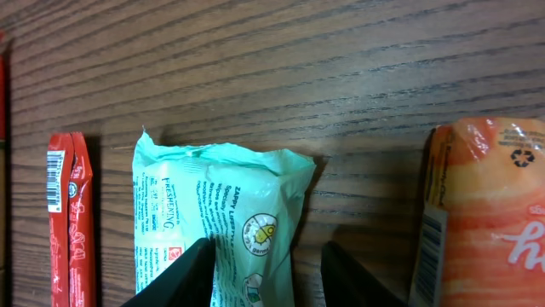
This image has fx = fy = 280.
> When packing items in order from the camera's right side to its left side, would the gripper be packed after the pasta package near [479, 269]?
yes
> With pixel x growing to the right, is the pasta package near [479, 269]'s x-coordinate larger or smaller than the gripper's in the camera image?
larger
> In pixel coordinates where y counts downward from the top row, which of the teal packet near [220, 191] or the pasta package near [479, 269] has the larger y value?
the pasta package
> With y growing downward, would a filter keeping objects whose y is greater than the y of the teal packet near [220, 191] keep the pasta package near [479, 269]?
yes
